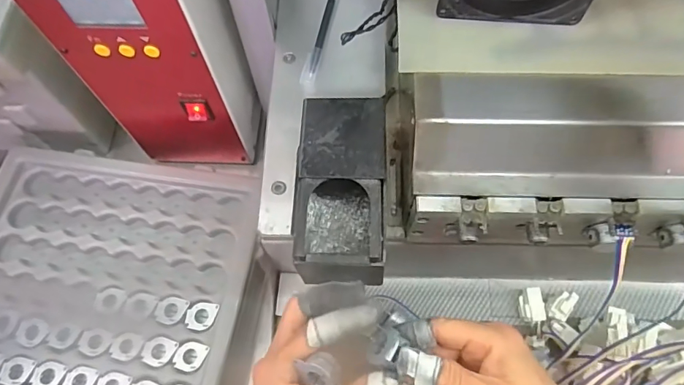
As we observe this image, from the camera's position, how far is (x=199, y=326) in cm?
41.5

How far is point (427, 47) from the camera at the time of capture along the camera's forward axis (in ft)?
0.927

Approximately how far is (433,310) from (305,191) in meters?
0.210

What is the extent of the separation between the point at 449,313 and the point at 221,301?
0.704ft

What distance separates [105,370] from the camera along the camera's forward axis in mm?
405

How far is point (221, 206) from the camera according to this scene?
478mm

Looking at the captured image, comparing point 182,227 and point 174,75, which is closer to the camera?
point 174,75

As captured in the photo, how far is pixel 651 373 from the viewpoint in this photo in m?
0.349

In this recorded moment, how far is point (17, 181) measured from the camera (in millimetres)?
487

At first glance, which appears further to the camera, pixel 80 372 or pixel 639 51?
pixel 80 372

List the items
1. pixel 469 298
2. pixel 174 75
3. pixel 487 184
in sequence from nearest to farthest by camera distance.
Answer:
pixel 487 184, pixel 174 75, pixel 469 298

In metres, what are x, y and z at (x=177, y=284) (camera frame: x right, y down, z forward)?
(-0.160, 0.089, 0.439)

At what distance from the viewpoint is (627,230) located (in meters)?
0.272

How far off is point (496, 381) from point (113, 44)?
0.359 m

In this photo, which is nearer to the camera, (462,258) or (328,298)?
(328,298)

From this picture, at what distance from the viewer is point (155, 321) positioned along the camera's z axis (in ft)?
1.369

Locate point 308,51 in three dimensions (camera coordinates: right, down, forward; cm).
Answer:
(-3.0, -12.4, 40.0)

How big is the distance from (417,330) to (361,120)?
0.136 m

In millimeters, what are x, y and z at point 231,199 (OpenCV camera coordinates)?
(-117, 7, 478)

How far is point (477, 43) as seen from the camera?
0.286 meters

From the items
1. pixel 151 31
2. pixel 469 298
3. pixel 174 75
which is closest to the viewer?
pixel 151 31

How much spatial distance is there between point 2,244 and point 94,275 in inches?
4.26

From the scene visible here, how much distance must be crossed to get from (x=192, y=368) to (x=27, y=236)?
227mm
